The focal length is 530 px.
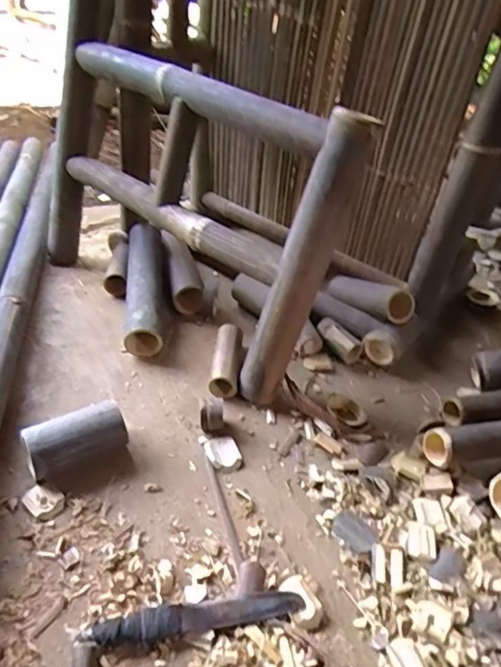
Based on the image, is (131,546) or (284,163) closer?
(131,546)

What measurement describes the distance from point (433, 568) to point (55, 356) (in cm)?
72.3

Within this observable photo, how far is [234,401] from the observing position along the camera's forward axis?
3.079 ft

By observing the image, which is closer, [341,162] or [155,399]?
[341,162]

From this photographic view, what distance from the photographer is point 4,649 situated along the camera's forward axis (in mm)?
603

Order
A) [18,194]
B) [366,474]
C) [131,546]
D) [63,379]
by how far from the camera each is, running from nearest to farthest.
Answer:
1. [131,546]
2. [366,474]
3. [63,379]
4. [18,194]

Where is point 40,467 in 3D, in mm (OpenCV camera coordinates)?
(-297, 189, 742)

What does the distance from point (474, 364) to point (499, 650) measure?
49.9cm

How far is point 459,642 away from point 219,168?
106.9 centimetres

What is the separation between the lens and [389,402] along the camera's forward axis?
0.984 m

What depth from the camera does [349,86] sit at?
3.199ft

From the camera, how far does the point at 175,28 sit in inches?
41.42

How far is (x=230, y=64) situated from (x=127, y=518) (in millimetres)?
922

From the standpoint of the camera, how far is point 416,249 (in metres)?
1.057

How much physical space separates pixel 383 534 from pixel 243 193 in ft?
2.756

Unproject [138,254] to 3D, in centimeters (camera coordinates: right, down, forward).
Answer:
(-24.0, -17.1, 113.0)

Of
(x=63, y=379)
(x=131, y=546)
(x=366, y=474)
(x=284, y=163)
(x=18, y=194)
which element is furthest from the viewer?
(x=18, y=194)

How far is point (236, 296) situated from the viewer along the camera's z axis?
1.141 meters

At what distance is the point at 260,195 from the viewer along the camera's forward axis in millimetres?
1231

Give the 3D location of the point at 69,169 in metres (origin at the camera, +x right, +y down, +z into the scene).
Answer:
(-0.365, -0.331, 1.061)

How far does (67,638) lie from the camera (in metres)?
0.620

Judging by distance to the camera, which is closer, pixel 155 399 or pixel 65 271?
pixel 155 399

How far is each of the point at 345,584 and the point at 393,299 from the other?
0.535 meters
